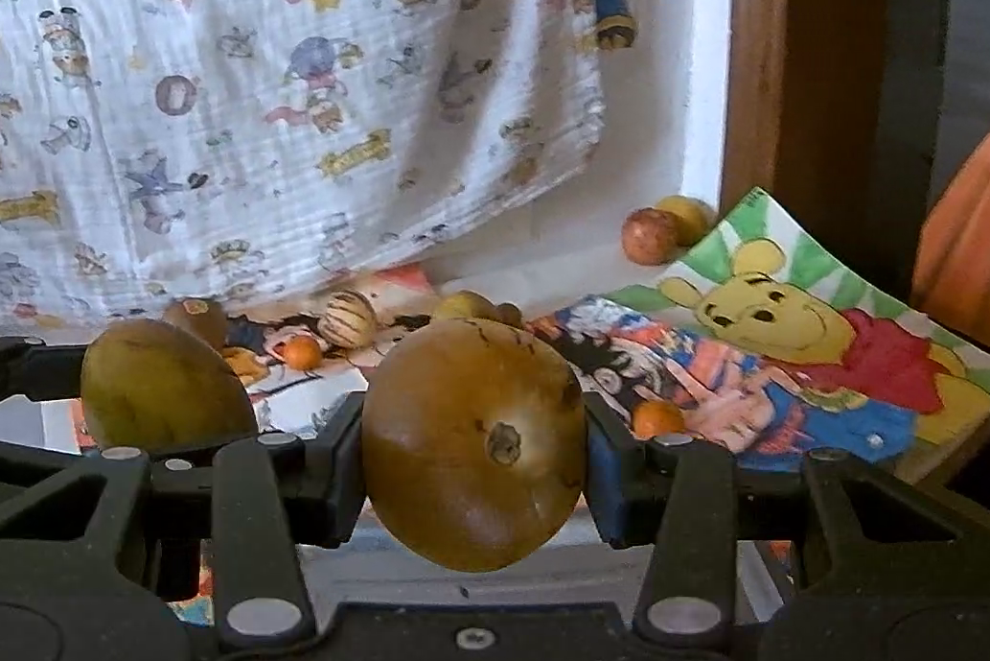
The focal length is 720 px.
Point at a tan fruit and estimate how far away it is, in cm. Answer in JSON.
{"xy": [475, 413], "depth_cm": 11.7}
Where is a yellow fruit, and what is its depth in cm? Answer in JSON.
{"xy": [156, 388], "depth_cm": 19.4}
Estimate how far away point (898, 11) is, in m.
0.77
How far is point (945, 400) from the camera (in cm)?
51.3
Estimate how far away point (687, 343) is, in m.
0.61
